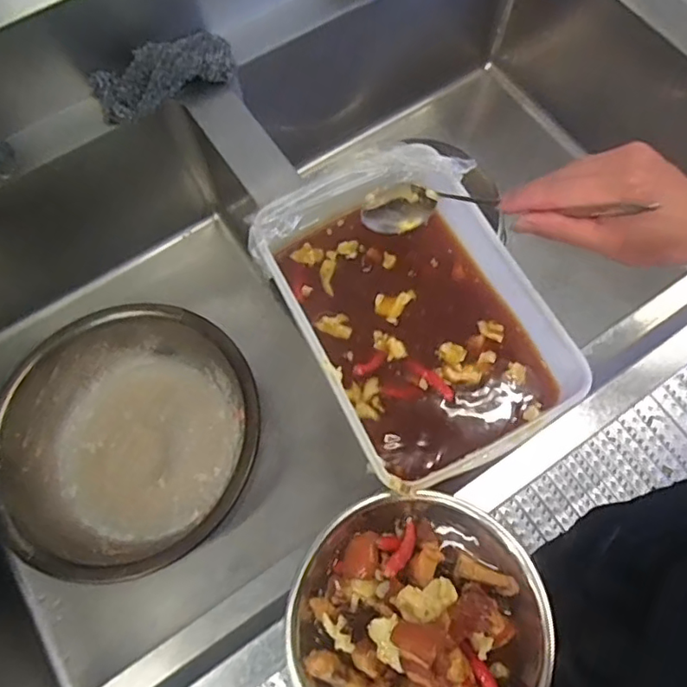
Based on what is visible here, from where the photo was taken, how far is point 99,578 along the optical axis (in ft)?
2.077

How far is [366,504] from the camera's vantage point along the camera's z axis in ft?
1.519

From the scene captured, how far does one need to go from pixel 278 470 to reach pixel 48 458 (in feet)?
1.008

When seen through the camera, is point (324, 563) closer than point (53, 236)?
Yes

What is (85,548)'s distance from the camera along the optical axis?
2.296 feet

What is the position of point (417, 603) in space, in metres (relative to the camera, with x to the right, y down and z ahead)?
(0.053, 0.185, 0.404)

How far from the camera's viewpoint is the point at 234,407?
2.605 ft

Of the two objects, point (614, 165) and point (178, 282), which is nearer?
point (614, 165)

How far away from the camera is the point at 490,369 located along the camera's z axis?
524mm

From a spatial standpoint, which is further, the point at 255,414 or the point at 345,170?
the point at 255,414

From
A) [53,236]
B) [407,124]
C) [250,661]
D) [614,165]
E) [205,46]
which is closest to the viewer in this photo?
[614,165]

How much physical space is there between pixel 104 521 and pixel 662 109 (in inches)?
38.18

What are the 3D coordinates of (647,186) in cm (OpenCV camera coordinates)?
(18.6, -9.6, 34.8)

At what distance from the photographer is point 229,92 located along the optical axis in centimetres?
70.6

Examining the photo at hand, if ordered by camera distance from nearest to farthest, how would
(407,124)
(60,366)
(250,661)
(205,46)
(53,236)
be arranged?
(250,661), (205,46), (60,366), (53,236), (407,124)

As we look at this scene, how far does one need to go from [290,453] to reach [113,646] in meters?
0.321

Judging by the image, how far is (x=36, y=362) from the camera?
725 mm

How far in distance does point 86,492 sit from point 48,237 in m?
0.379

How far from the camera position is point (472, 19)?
938 mm

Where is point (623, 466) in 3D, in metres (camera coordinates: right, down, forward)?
(0.657, 0.289, 1.334)

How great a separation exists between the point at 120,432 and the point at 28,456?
11.6 centimetres

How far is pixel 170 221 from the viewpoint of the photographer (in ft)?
3.042

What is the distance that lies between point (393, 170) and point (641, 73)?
50.0 cm
